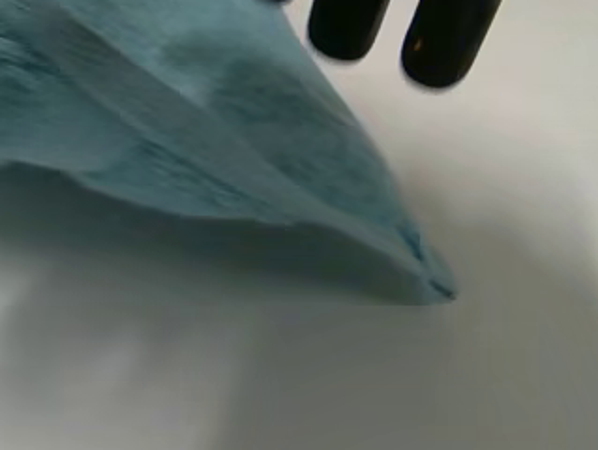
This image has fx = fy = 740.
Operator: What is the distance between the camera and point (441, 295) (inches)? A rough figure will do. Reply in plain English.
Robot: The depth of point (441, 295) is 10in.
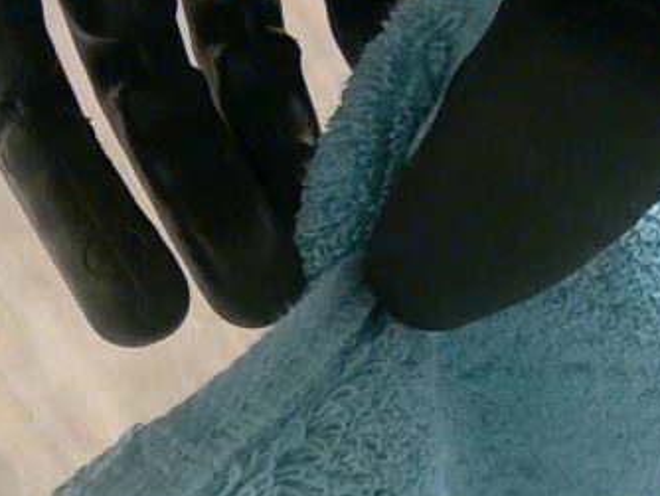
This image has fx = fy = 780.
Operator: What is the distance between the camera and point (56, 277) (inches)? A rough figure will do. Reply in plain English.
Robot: The depth of point (56, 277) is 26in.
